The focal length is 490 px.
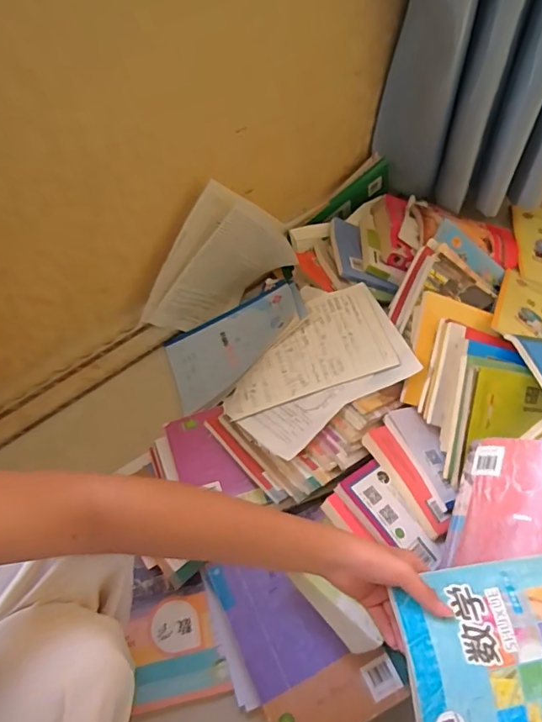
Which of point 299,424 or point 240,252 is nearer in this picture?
point 299,424

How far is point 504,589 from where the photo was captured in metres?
0.426

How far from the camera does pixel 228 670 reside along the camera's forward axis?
24.29 inches

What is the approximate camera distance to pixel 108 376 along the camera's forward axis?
0.894 meters

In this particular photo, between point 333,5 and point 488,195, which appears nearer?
point 333,5

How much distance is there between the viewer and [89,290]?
0.773 m

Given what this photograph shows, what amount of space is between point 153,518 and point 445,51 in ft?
2.574

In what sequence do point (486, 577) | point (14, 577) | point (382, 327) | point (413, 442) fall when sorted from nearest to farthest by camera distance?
point (14, 577) < point (486, 577) < point (413, 442) < point (382, 327)

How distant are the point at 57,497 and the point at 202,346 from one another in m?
0.598

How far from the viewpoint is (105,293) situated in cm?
79.1

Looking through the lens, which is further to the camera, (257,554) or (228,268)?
(228,268)

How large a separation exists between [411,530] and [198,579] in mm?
316

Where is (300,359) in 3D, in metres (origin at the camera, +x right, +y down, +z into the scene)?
(0.048, 0.001, 0.736)

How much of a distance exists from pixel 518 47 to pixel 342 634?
0.861 meters

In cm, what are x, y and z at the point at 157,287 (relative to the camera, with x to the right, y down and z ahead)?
(-18.2, -11.7, 82.8)

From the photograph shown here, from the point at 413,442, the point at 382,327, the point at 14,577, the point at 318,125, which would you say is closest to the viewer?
the point at 14,577

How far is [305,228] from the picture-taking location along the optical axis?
0.920 m

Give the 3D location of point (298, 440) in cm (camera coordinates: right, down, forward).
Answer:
(4.0, 11.1, 65.8)

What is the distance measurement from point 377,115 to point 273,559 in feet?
2.579

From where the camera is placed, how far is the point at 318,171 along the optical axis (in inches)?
35.02

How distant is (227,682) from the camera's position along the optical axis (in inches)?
24.02

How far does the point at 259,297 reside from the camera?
0.902 m

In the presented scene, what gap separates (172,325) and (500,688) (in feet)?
2.391
